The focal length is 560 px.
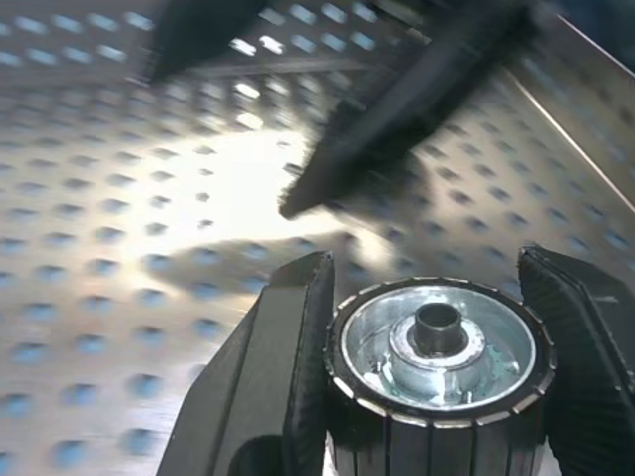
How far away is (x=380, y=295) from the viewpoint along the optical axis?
3.65 inches

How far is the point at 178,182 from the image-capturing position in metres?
0.198

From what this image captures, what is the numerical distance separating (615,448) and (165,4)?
0.157 meters

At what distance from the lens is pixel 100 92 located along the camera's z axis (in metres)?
0.245

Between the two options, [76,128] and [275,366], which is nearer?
[275,366]

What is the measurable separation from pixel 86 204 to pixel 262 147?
65 millimetres

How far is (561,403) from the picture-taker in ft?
0.246

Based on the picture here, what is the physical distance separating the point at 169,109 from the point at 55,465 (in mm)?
152

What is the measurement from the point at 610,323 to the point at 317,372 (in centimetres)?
3.8

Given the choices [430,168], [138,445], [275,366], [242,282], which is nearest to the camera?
[275,366]

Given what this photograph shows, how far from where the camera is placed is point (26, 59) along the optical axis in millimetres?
253

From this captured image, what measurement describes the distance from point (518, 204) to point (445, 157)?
0.036 meters

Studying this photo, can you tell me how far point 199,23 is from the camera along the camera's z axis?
16.2 centimetres

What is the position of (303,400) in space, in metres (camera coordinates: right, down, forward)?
(-0.001, 0.018, 0.063)

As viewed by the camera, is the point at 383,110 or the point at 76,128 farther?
the point at 76,128

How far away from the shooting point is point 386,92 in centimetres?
12.7

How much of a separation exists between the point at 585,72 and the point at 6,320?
0.744 feet

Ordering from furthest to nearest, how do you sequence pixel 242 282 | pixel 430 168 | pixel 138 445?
pixel 430 168 → pixel 242 282 → pixel 138 445

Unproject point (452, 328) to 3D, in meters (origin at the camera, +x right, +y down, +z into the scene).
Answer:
(0.020, 0.013, 0.078)

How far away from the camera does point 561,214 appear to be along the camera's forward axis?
17.6cm

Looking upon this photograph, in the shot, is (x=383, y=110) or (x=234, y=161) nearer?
(x=383, y=110)

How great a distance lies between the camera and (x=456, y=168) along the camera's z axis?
19.8cm

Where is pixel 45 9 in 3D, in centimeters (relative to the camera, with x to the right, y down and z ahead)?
(-11.9, -10.1, 24.6)
